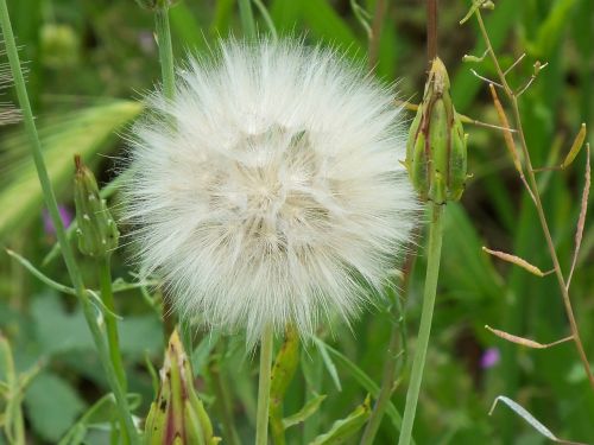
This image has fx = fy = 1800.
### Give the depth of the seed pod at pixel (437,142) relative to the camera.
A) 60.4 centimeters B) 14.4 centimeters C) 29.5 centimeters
C) 29.5 centimeters

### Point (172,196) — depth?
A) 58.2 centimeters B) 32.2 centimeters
B) 32.2 centimeters

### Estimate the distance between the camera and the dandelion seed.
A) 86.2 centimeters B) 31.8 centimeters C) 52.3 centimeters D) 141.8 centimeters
B) 31.8 centimeters

